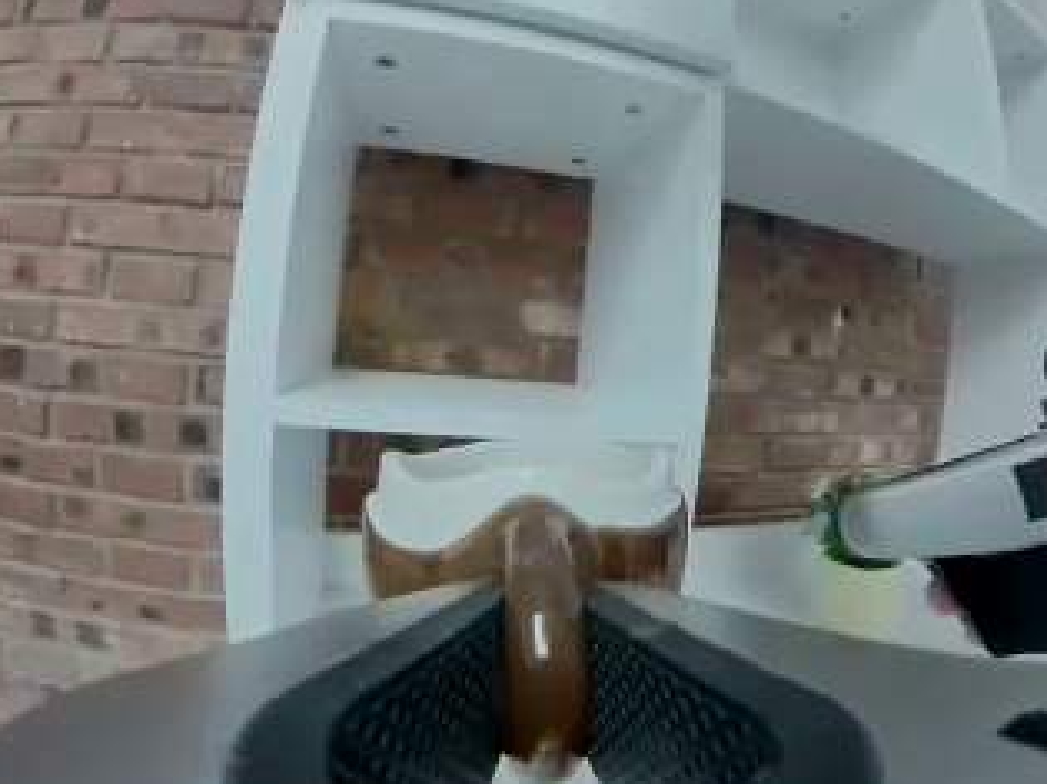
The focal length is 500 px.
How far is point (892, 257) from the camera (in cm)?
79.2
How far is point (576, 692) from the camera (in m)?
0.089
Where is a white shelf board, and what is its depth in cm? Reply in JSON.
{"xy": [370, 403], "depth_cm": 27.0}
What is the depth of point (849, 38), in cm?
61.5
